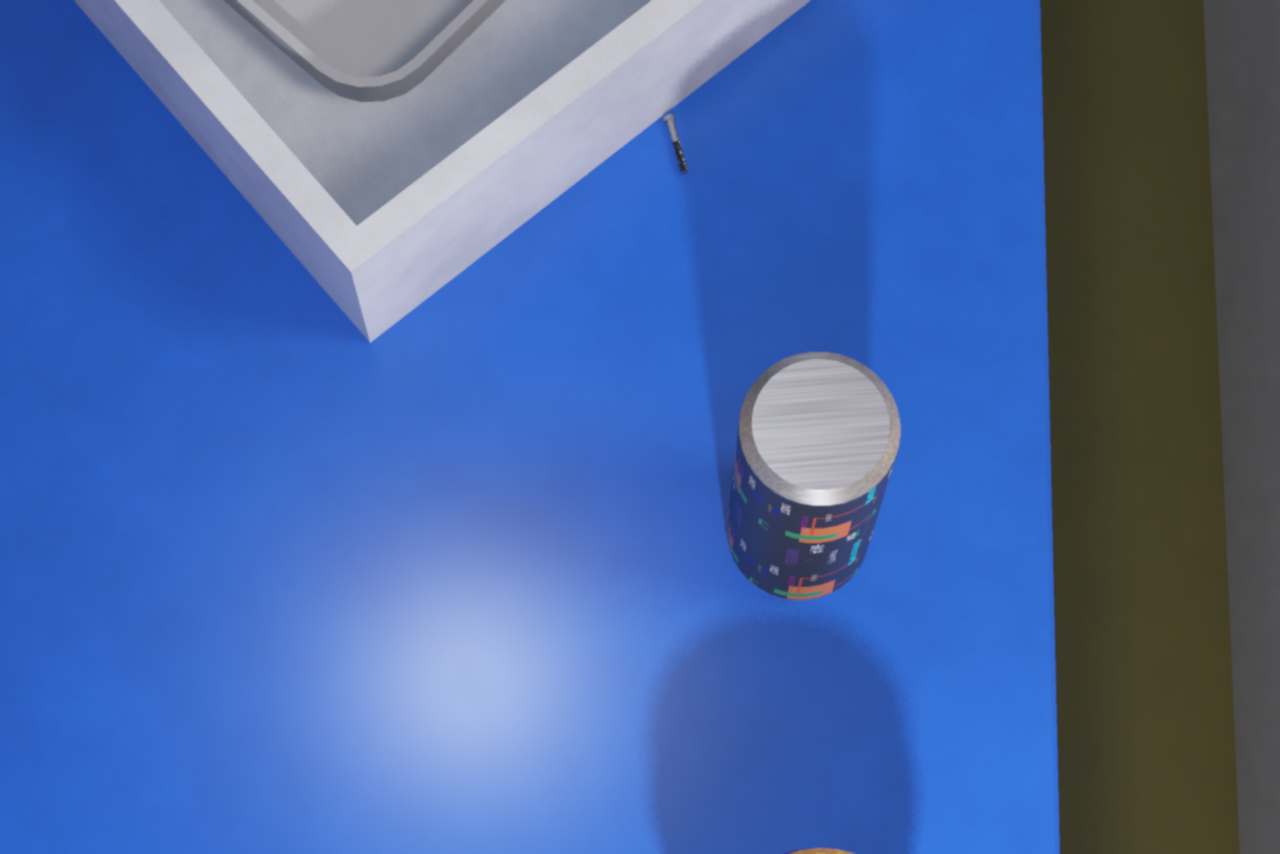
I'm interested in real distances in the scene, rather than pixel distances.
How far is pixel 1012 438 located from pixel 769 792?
0.164m

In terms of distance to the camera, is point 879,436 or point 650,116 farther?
point 650,116

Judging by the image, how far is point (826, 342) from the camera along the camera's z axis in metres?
1.054

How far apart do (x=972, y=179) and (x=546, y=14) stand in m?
0.180

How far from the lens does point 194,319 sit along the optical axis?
41.60 inches

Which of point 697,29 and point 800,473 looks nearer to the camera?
point 800,473

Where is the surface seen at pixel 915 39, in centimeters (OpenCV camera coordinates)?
(10.9, -15.3, 109.3)

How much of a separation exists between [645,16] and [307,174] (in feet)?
0.448

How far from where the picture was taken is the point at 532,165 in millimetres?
1026

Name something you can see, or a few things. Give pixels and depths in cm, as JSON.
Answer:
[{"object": "can", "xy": [810, 473], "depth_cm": 89.8}]

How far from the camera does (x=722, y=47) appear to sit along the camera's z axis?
1070 mm

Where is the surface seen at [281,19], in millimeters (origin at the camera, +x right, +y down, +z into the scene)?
(-141, -160, 1089)

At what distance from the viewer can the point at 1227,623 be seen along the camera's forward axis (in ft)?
6.039

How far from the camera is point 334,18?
42.87 inches

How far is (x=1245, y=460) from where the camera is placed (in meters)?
1.804

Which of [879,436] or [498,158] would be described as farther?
[498,158]

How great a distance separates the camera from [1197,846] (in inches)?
70.68

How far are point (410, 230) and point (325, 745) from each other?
0.622 ft
